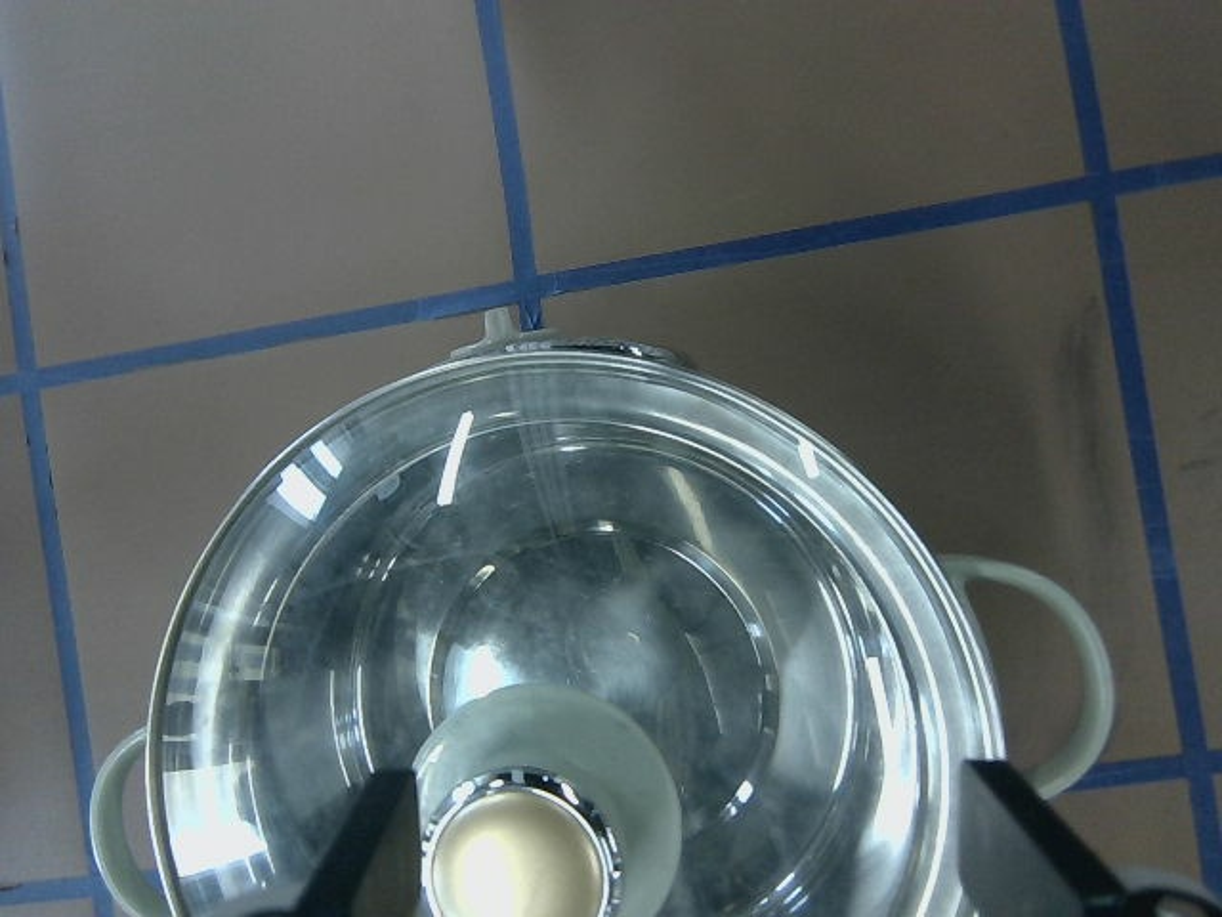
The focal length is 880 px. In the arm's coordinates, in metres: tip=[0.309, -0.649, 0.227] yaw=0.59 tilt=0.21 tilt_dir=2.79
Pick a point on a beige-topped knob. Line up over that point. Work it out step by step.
Beige-topped knob: pixel (516, 854)
Going straight down, the gripper lands at: (708, 642)
Error right in the picture ≈ -0.037 m
Error up in the picture ≈ -0.023 m
Picture right, in the arm's axes = (cos(yaw), sin(yaw)) = (cos(0.59), sin(0.59)) = (0.831, 0.556)
Picture up, in the arm's axes = (-sin(yaw), cos(yaw)) = (-0.556, 0.831)
Move = error right * picture right + error up * picture up = -0.037 * (0.831, 0.556) + (-0.023) * (-0.556, 0.831) = (-0.018, -0.040) m
Target = tip + move = (0.309, -0.649) + (-0.018, -0.040) = (0.291, -0.689) m
Distance to move = sqrt((-0.018)^2 + (-0.040)^2) = 0.044 m
Lined up to begin with (within 0.02 m)? 0.044 >= 0.02, so no
